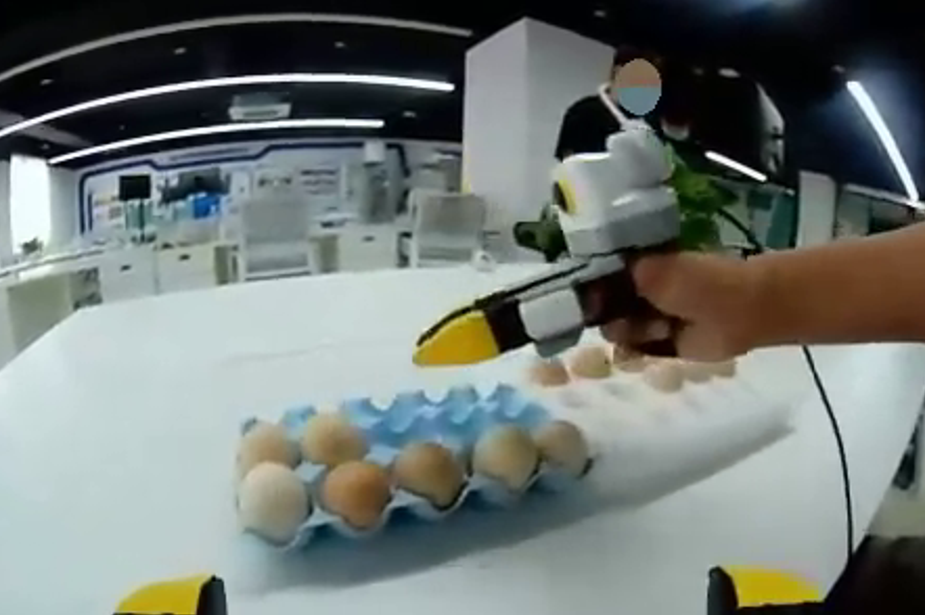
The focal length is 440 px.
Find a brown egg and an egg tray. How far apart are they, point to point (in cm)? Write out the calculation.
Brown egg: at (354, 490), depth ≈ 22.9 cm
Egg tray: at (453, 421), depth ≈ 34.4 cm
Offset in the image plane ≈ 5.7 cm
Depth offset = 34.4 − 22.9 = 11.5 cm
Distance = √(offset in the image plane² + depth offset²) = √(5.7² + 11.5²) = 12.8 cm
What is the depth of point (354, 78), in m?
4.282
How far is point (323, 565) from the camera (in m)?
0.232
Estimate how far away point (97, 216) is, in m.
4.607
